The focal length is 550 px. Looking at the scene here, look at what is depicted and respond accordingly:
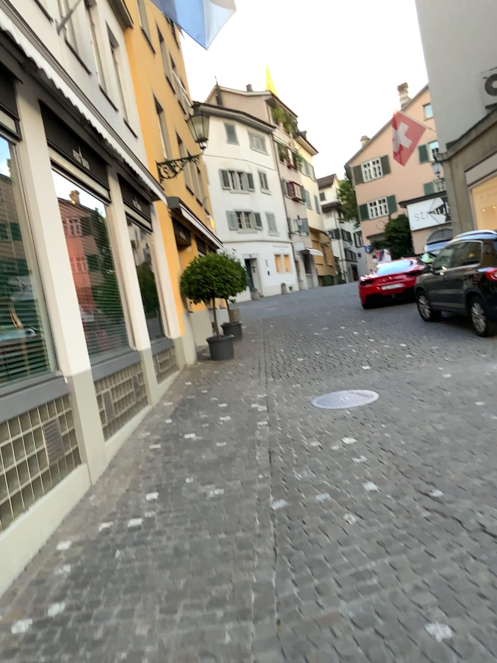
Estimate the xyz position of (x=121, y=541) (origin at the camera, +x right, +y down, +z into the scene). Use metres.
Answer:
(-0.77, 1.34, 3.37)

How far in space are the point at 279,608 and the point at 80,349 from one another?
286 cm

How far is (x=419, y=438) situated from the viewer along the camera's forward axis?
4367 mm

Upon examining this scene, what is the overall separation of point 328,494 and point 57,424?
6.74 feet

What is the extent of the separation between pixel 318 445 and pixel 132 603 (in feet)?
7.47

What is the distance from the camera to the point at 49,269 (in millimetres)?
4539

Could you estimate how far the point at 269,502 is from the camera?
142 inches

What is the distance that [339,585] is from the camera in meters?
2.55

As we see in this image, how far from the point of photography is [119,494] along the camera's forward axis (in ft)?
13.7

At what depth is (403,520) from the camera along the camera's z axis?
3078mm

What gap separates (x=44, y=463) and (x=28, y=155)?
2.47 meters

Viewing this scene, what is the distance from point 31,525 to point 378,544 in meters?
2.05

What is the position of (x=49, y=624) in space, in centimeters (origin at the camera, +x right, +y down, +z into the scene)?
(-93, 140, 256)

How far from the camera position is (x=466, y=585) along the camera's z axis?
2387 millimetres

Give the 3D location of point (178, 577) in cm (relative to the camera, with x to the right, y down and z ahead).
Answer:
(-36, 132, 285)

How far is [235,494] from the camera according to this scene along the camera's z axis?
151 inches

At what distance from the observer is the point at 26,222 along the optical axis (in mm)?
4488
